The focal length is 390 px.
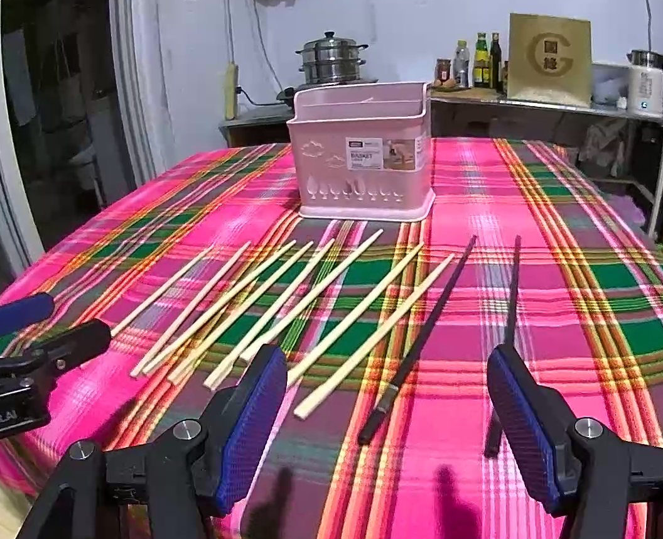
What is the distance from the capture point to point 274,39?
1689mm

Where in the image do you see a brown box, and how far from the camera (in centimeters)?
(550, 56), 96.4 centimeters

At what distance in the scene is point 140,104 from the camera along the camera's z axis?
46.76 inches

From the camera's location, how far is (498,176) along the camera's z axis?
1.609ft

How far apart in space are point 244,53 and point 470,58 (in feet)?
3.285

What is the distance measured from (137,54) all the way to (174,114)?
0.910ft

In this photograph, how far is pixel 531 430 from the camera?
0.071 m

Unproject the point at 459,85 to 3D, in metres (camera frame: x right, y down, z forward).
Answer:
(0.531, -0.794, 1.458)

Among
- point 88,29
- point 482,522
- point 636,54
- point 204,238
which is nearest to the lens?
point 482,522

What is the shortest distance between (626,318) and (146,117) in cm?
145.4

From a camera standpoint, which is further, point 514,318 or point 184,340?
point 184,340

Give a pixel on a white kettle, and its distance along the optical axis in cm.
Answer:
[648, 81], 84.4 cm

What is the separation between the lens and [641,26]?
1.019m

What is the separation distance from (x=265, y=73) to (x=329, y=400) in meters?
1.798

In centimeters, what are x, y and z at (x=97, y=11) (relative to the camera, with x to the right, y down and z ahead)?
(-180.4, -181.2, 195.6)

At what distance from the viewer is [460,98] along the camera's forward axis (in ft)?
3.715

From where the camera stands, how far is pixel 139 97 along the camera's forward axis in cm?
117.4

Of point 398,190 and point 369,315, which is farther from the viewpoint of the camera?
point 398,190

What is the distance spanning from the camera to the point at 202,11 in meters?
1.213

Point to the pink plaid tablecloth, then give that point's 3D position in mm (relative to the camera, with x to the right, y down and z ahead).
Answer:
(607, 311), at (196, 33, 225)

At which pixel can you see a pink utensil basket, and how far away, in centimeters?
[362,160], 37.9 centimeters
